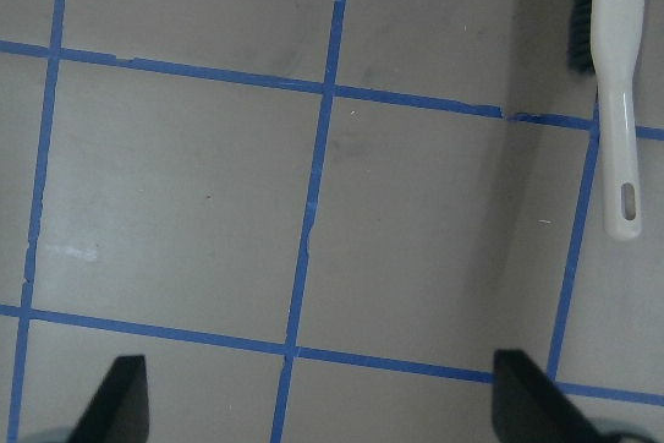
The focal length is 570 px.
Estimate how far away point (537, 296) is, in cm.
51.0
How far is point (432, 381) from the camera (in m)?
0.52
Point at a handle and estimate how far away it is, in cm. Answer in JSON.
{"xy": [616, 104], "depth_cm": 44.1}
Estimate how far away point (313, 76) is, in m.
0.50
